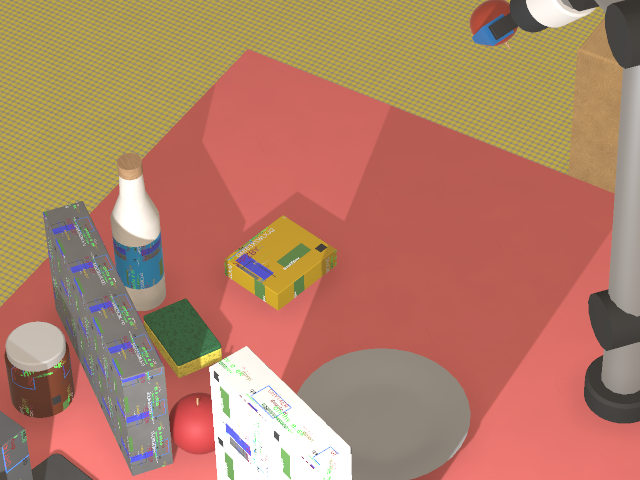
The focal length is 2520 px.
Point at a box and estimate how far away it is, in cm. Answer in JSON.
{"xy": [109, 338], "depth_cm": 291.8}
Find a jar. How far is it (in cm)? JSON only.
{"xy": [39, 370], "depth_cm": 299.9}
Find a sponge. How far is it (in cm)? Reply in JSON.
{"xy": [182, 338], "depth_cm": 311.3}
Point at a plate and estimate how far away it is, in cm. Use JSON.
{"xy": [390, 411], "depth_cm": 305.4}
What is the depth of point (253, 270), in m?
3.190
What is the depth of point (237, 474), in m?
2.817
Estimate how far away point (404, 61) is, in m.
4.953
